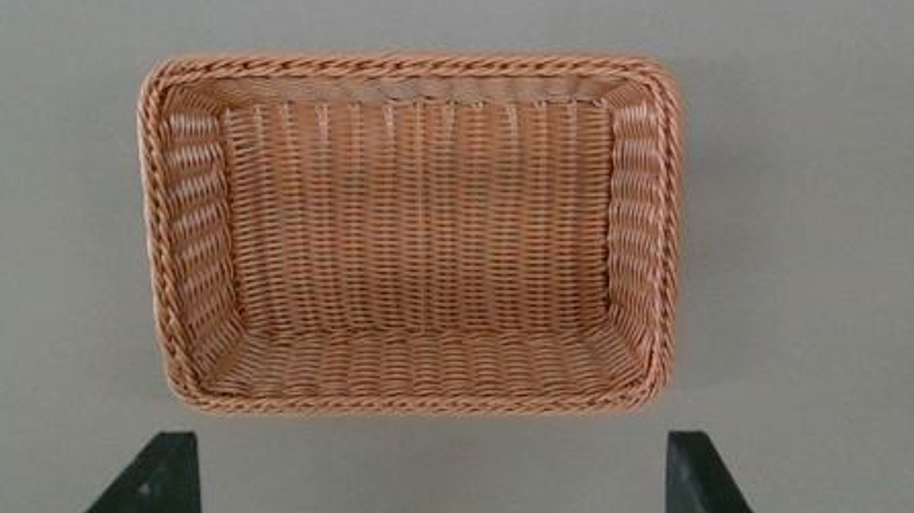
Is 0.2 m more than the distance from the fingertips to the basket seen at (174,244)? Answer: Nope.
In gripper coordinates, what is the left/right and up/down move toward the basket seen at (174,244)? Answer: Left by 0.195 m / down by 0.031 m.
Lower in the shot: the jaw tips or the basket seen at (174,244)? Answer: The jaw tips.
